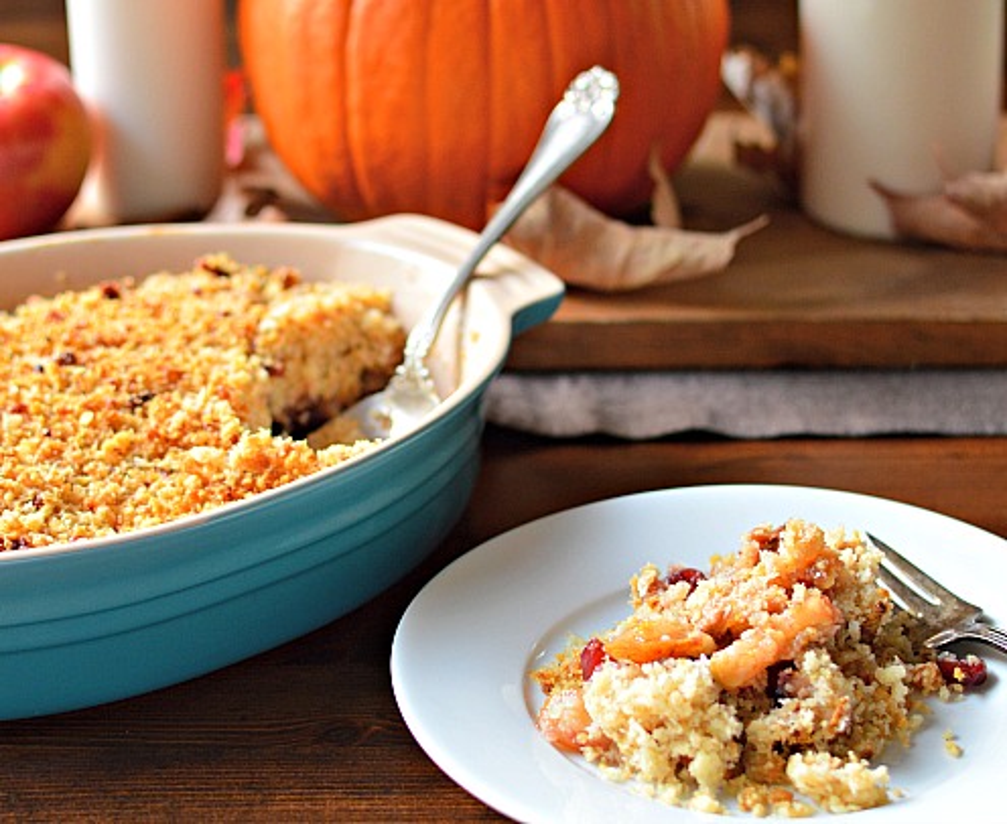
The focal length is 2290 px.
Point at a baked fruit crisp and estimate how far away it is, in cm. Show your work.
Position in the image: (754, 678)
Endpoints: (539, 715), (977, 658)
Span in the image = sqrt((977 - 539)^2 + (715 - 658)^2) = 442 px
True span ≈ 12.5 cm
Depth = focal length * true span / span in the image = 2290 * 12.5 / 442 = 64.8 cm
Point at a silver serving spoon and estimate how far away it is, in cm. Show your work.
Position in the image: (532, 181)
Endpoints: (370, 437), (610, 72)
Span in the image = sqrt((610 - 370)^2 + (437 - 72)^2) = 437 px
True span ≈ 16.3 cm
Depth = focal length * true span / span in the image = 2290 * 16.3 / 437 = 85.4 cm
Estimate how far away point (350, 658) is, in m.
0.72
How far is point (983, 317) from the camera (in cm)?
88.7
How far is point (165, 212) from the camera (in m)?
1.03
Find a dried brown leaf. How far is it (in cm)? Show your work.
Position in the image: (618, 246)
Endpoints: (508, 234), (731, 258)
Span in the image = sqrt((731 - 508)^2 + (258 - 234)^2) = 224 px
True span ≈ 9.1 cm
Depth = focal length * true span / span in the image = 2290 * 9.1 / 224 = 93.0 cm
